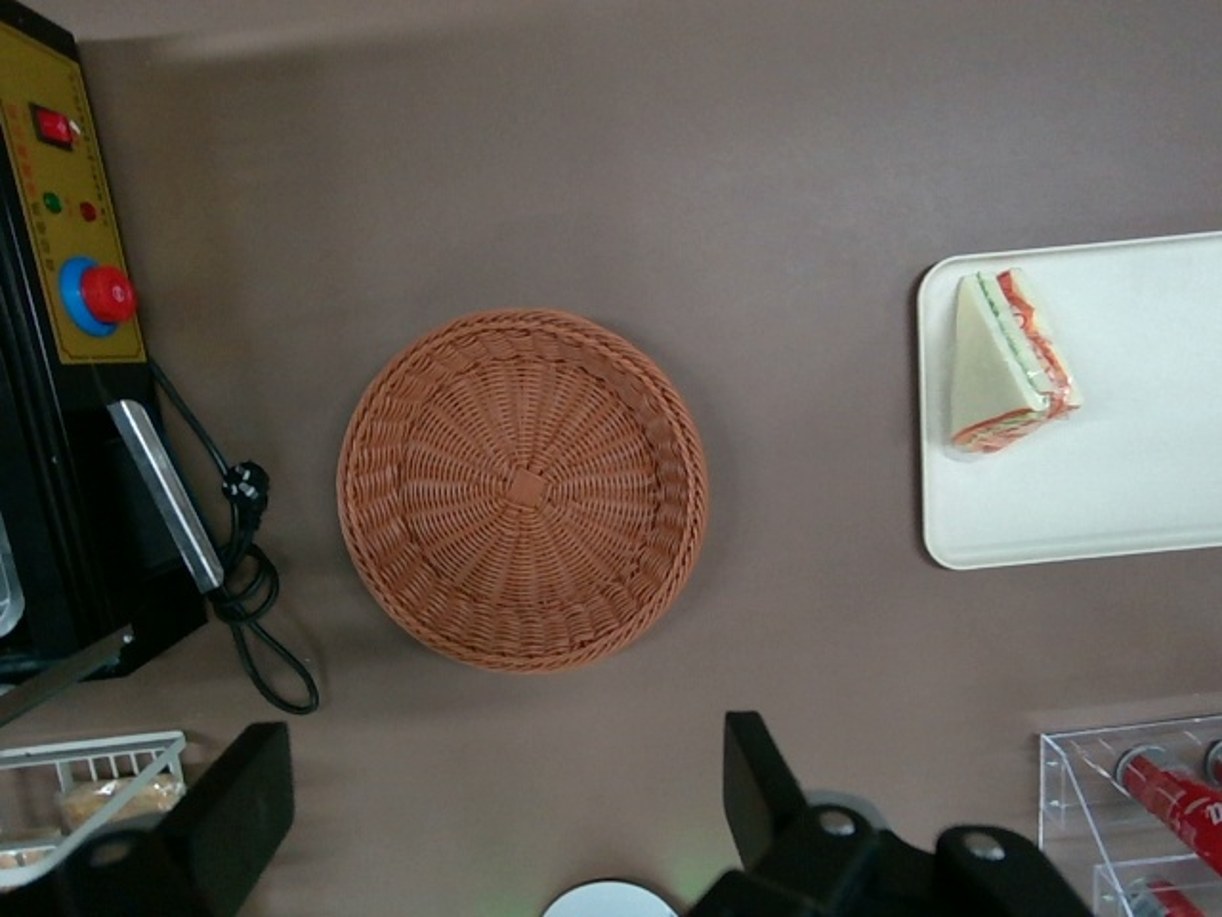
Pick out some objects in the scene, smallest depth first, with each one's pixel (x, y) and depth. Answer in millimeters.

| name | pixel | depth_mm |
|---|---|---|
| black toaster oven | [88, 553] | 515 |
| sandwich | [1011, 379] | 552 |
| red soda can | [1190, 807] | 604 |
| round wicker basket | [520, 490] | 626 |
| white rectangular tray | [1137, 469] | 636 |
| packaged bread | [77, 805] | 674 |
| clear plastic bin | [1104, 841] | 694 |

